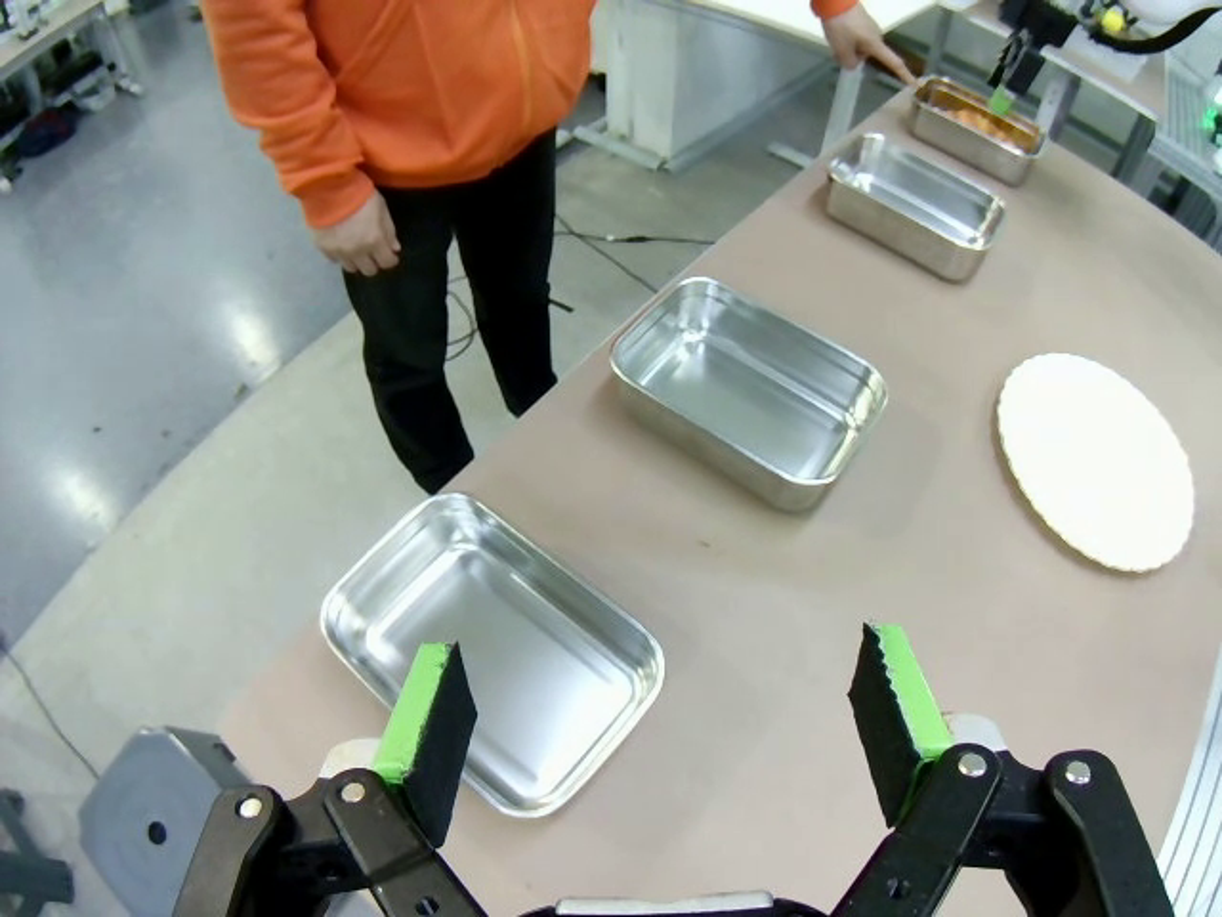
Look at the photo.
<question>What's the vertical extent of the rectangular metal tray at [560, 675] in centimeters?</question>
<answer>about 4.7 cm</answer>
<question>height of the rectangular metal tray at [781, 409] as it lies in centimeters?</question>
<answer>about 4.9 cm</answer>
